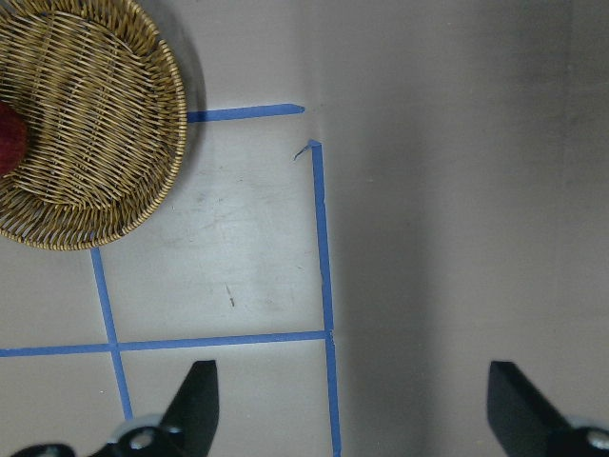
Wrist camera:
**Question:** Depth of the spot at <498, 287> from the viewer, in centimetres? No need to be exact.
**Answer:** 47 cm

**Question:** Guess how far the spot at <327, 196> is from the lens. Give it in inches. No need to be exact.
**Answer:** 18 in

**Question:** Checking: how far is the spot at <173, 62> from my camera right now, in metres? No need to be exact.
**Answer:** 0.38 m

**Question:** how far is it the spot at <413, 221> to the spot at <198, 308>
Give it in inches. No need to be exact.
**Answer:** 10 in

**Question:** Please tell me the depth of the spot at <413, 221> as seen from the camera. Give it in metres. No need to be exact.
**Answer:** 0.45 m

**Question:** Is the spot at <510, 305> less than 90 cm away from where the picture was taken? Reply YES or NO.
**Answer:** YES

